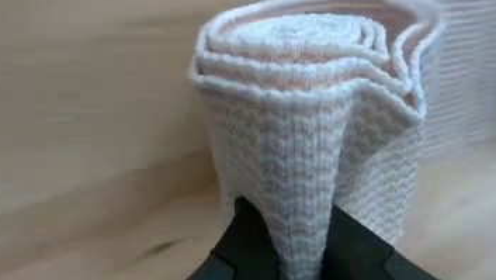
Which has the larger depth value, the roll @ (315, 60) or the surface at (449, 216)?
the surface at (449, 216)

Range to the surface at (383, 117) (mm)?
about 103 millimeters

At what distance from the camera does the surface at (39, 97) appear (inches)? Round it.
about 5 inches

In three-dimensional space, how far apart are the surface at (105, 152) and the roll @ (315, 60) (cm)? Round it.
about 7 centimeters

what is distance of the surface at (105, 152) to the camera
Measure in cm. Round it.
about 13 centimeters

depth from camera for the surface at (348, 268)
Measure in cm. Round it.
about 7 centimeters

